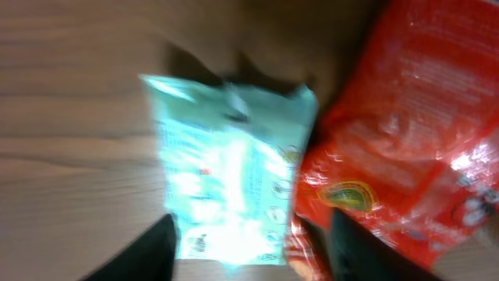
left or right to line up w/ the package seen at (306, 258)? right
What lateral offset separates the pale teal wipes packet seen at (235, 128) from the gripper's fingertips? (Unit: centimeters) 0.5 cm left
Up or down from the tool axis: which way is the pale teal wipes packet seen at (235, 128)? up
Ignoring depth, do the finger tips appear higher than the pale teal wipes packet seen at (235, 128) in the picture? no
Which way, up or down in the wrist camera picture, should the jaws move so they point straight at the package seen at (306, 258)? down
